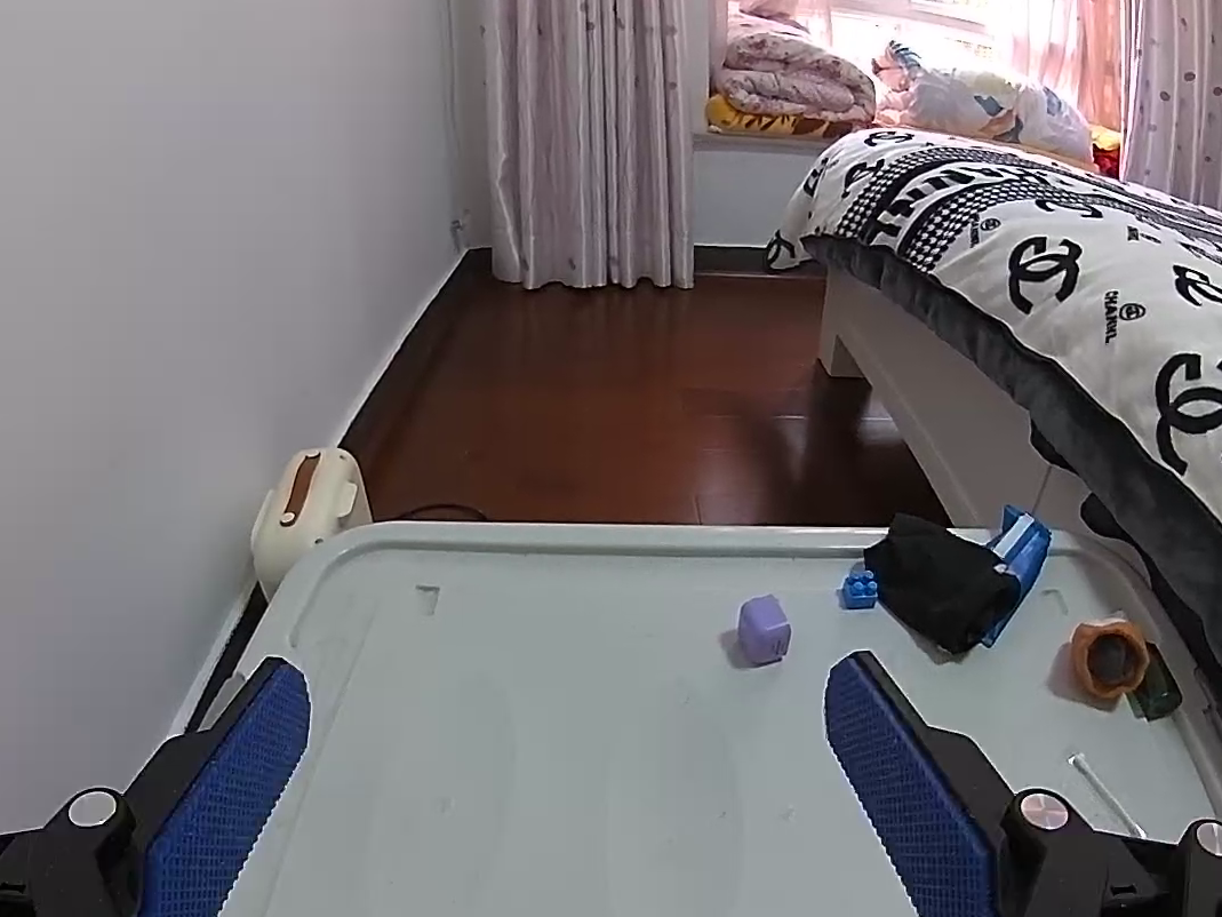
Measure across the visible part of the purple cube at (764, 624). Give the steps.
True size ≈ 4.2 cm
Endpoints: (764, 595), (764, 666)
Apparent size = 666 − 595 = 71 px
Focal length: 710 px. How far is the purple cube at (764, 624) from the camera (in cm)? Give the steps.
Distance = focal length × true size / apparent size = 710 × 4.2 / 71 = 42.0 cm
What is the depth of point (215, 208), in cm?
71.3
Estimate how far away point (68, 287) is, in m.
0.487
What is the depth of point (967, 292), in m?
0.669
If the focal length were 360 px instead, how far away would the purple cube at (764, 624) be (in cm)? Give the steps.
Distance = focal length × true size / apparent size = 360 × 4.2 / 71 = 21.3 cm
